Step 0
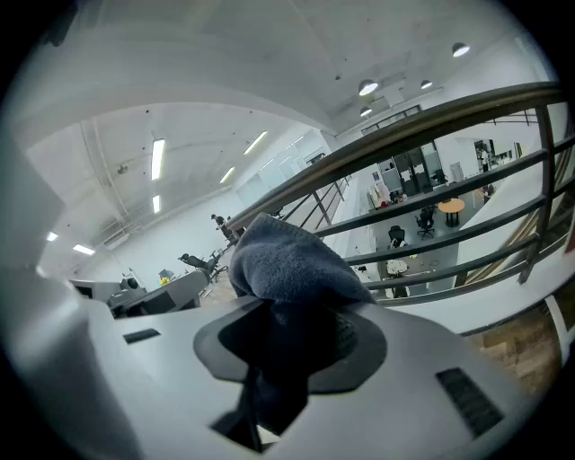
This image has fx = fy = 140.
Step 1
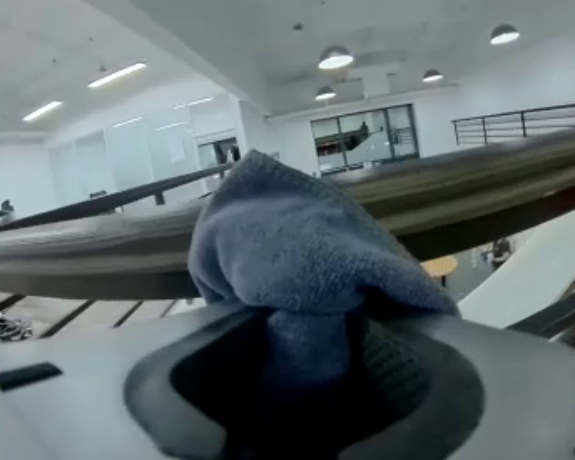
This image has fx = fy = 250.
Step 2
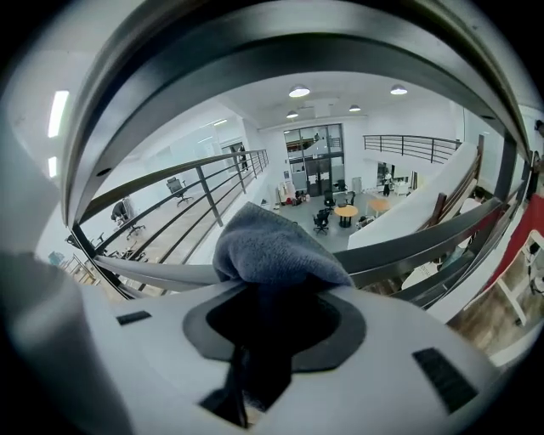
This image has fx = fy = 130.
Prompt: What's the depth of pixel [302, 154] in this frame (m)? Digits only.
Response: 7.63

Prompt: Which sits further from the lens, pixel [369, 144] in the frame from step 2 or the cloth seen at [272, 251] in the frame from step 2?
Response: pixel [369, 144] in the frame from step 2

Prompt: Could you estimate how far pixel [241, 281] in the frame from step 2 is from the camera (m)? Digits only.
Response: 0.10

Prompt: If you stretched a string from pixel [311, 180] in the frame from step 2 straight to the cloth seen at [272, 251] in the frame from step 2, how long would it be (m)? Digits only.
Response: 8.96

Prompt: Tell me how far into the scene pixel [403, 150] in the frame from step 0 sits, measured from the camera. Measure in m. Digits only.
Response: 0.30

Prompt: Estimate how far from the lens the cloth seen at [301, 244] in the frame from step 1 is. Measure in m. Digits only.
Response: 0.09

